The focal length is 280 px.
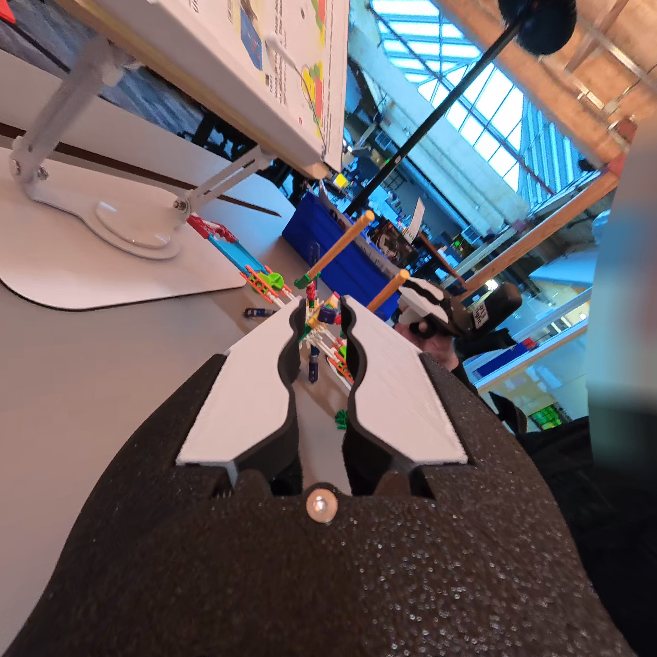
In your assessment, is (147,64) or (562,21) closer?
(147,64)

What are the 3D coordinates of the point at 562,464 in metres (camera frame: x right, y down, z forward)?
(0.247, 0.143, 0.291)

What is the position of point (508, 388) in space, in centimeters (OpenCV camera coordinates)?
(267.4, 89.3, 410.0)

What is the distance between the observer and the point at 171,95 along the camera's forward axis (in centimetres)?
329.8

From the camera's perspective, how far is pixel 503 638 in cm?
3.7

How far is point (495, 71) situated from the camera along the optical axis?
471.5 centimetres

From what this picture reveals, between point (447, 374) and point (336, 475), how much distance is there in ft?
0.722

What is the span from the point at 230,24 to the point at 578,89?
15.486 ft

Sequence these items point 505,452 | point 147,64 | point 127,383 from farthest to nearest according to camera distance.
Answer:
point 127,383
point 147,64
point 505,452

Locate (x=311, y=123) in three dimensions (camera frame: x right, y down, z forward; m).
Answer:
(-0.018, -0.219, 0.294)

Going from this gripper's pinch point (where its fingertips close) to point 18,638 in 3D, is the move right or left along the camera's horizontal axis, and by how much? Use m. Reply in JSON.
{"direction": "left", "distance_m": 0.047}

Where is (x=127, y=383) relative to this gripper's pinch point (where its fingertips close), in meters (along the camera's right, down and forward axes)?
(-0.134, 0.052, 0.032)

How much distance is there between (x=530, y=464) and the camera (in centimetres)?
6.2

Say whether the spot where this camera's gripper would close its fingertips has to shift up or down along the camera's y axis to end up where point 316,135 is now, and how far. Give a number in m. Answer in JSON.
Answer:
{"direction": "up", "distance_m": 0.198}

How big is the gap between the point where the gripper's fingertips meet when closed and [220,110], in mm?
160

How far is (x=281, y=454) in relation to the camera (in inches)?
2.78

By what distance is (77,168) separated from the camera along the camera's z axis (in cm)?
27.3

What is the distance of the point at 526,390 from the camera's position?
3.987 meters

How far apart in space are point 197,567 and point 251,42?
11.61 inches

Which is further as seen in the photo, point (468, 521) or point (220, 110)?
point (220, 110)

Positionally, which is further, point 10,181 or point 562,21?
point 562,21

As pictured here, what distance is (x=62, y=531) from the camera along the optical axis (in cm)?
12.5

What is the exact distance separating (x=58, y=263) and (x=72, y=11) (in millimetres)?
148

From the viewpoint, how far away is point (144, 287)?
0.241m

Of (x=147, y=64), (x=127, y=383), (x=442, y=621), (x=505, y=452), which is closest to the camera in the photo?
(x=442, y=621)

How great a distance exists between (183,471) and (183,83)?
0.700 ft

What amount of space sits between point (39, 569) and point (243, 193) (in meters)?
0.600
